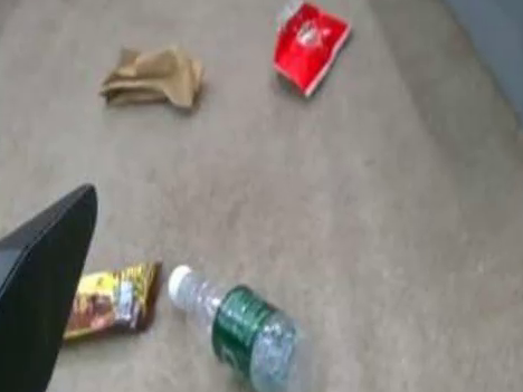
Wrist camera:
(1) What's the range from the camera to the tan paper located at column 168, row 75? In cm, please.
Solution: 87.8 cm.
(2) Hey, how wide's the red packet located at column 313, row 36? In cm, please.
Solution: 9.1 cm.
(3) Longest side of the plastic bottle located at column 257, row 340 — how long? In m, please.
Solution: 0.172 m.
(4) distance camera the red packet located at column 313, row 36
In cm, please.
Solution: 87.5 cm.
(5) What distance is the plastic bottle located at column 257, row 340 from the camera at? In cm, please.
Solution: 47.8 cm.
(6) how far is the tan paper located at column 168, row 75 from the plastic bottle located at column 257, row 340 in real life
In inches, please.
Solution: 18.6 in.
